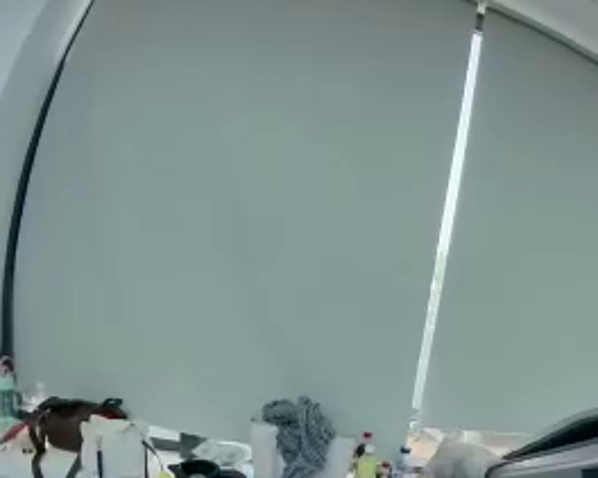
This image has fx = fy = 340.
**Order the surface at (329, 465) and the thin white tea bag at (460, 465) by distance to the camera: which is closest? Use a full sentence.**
For the surface at (329, 465) versus the thin white tea bag at (460, 465), closer to the camera is the thin white tea bag at (460, 465).

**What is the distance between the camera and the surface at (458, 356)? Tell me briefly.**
The depth of the surface at (458, 356) is 112.8 cm.

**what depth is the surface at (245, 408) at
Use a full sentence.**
From the lens, the surface at (245, 408) is about 114.7 cm away.

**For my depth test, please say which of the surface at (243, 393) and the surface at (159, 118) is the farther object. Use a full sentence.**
Measured from the camera, the farther of the surface at (243, 393) and the surface at (159, 118) is the surface at (159, 118).

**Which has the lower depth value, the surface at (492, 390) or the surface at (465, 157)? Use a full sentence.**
Between the surface at (492, 390) and the surface at (465, 157), the one more in the foreground is the surface at (492, 390).

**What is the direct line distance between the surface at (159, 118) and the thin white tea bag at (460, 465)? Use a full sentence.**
Between the surface at (159, 118) and the thin white tea bag at (460, 465), the distance is 153.1 cm.

